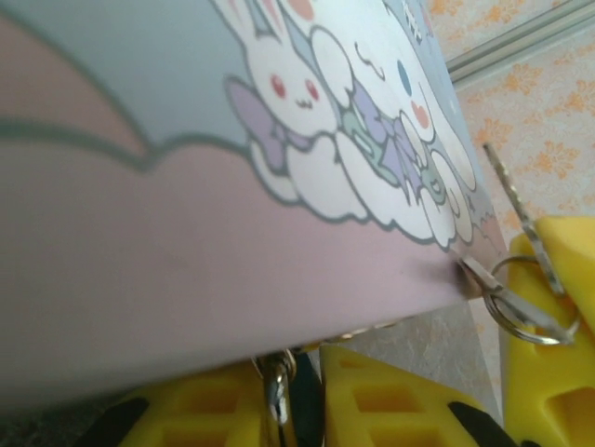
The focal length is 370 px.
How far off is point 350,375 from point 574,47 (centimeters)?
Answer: About 67.8 centimeters, straight-line.
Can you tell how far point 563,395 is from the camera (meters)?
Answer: Maybe 0.068 meters.
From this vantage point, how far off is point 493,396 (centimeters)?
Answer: Around 44.4 centimeters.
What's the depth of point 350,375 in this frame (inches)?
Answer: 2.9 inches from the camera.
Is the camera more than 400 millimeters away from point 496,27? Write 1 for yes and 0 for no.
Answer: 1
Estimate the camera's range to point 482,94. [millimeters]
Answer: Roughly 595 millimeters from the viewpoint.
